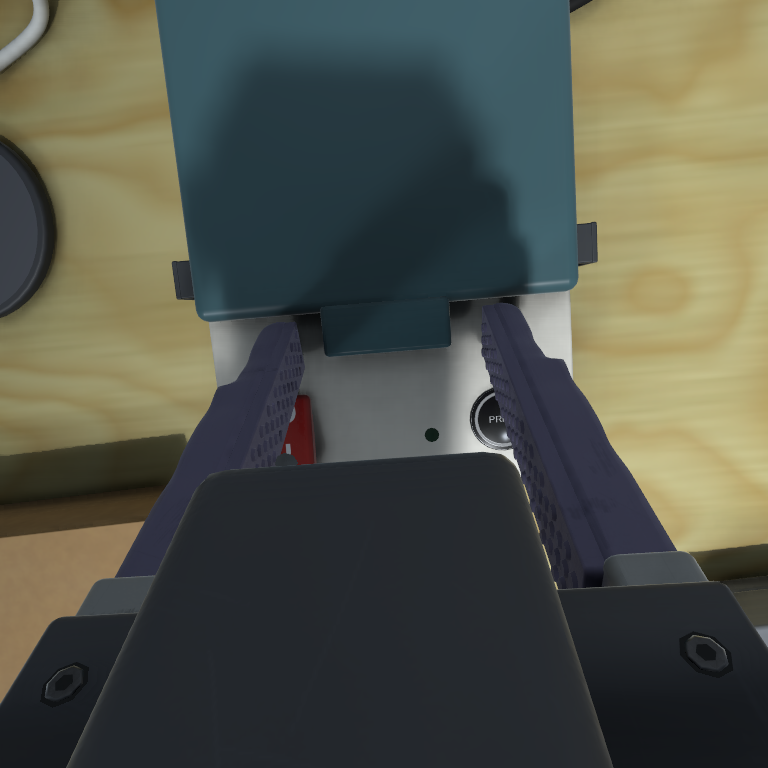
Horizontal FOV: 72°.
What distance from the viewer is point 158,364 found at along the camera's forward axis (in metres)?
0.27

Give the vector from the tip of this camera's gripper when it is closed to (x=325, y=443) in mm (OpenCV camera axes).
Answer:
(-22, 35, 14)

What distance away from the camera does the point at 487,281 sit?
16.0 cm

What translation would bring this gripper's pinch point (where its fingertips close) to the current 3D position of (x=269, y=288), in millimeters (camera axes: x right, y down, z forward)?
(-37, -15, -4)

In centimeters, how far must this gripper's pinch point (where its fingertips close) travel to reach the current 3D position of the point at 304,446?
4.7

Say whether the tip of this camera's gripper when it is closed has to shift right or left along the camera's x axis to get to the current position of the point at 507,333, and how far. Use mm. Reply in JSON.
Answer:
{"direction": "right", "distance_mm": 31}

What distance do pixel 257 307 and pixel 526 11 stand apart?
114mm

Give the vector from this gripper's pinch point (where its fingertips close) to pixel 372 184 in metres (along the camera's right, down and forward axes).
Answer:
(-0.005, -0.045, -0.010)

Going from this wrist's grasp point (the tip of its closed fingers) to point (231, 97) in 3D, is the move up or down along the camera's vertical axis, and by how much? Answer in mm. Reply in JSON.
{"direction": "up", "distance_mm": 70}

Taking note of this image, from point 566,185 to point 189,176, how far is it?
0.11 m

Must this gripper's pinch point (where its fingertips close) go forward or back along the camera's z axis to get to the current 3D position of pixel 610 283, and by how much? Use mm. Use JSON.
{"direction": "forward", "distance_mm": 87}

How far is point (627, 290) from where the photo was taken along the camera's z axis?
0.26 m

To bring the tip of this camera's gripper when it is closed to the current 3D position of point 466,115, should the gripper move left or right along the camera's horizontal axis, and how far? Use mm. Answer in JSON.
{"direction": "right", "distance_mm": 22}

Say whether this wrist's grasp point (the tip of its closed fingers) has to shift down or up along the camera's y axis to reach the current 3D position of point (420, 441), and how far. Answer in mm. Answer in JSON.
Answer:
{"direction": "down", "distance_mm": 34}

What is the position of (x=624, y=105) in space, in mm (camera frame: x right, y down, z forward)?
(110, -128, 244)

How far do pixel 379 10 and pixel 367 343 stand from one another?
95 millimetres

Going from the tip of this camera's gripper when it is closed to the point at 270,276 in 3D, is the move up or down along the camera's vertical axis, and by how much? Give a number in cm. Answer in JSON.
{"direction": "up", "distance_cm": 1.8}

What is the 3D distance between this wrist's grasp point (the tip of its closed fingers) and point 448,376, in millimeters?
25

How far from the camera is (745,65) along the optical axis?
0.784ft

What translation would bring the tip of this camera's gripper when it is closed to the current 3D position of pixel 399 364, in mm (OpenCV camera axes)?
(3, 8, 9)
